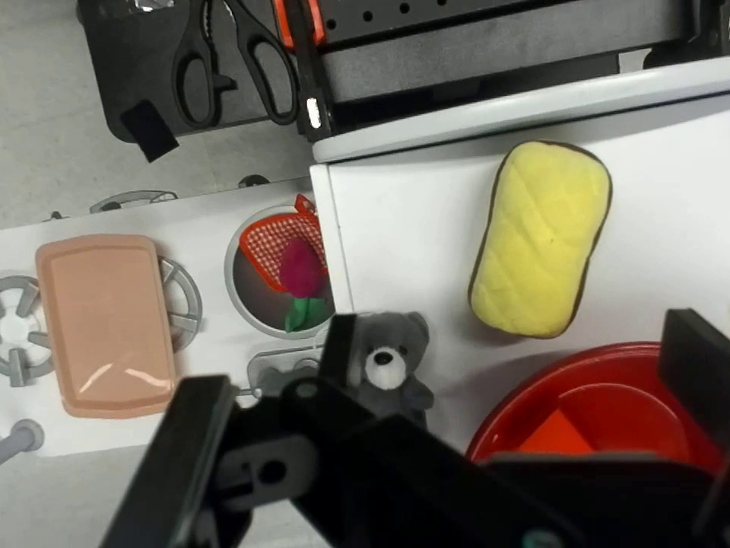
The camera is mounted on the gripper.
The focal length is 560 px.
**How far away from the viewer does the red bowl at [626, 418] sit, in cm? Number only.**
27.4

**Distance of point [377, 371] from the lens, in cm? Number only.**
25.1

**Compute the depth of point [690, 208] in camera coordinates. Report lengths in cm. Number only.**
26.2

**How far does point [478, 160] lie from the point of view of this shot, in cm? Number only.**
27.3

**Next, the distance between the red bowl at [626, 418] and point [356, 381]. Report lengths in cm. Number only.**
20.3

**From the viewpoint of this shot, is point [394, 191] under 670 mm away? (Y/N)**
Y

